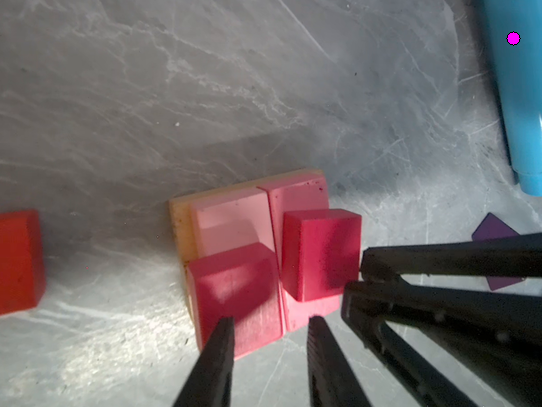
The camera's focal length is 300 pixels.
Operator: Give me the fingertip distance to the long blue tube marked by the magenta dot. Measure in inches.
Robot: 9.4 in.
